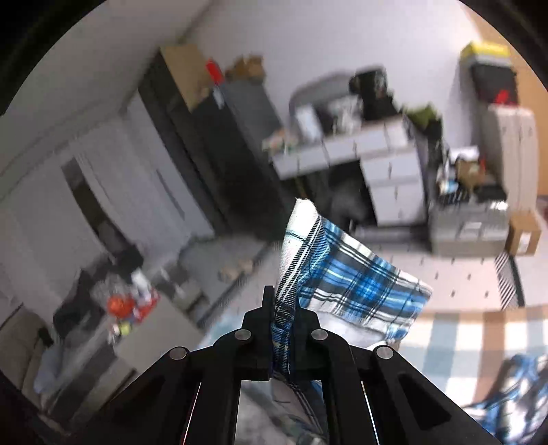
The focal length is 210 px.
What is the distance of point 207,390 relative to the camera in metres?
0.047

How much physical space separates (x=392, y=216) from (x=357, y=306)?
114.2 cm

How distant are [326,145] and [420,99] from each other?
747 mm

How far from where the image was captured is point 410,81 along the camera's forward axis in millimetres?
854

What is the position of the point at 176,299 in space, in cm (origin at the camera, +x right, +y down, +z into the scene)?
(-73.2, 44.5, 132.6)

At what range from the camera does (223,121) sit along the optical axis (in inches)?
50.42

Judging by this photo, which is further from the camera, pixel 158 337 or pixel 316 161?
pixel 316 161

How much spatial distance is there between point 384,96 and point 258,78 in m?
1.021

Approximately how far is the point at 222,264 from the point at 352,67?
1.897m

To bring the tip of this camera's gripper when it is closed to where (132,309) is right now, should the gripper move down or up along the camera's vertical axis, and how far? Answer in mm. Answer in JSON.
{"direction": "down", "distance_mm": 319}

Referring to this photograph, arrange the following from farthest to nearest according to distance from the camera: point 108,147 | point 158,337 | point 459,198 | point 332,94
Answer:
point 108,147, point 332,94, point 158,337, point 459,198

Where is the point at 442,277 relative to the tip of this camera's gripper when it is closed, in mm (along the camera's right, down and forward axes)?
(767, 158, 636)

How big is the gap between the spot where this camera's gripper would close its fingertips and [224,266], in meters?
1.769

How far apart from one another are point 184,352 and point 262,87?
178.4cm

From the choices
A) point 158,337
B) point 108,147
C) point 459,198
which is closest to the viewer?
point 459,198

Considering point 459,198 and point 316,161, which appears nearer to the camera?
point 459,198

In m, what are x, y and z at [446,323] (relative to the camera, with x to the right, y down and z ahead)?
(0.339, 0.178, 0.302)

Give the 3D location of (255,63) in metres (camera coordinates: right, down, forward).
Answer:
(-0.191, -1.348, 1.230)

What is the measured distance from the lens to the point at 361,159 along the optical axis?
101.9 cm

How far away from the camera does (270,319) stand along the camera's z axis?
0.089m

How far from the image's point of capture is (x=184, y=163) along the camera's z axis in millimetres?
1869

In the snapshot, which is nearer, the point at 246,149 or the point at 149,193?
the point at 246,149

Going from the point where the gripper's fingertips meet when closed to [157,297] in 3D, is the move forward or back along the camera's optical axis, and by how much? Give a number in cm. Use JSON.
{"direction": "forward", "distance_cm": 76.1}

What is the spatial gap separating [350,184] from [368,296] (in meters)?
1.249

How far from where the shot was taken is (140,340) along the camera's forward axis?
0.748 meters

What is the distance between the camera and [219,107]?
1.215 metres

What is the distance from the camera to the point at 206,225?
2.328 meters
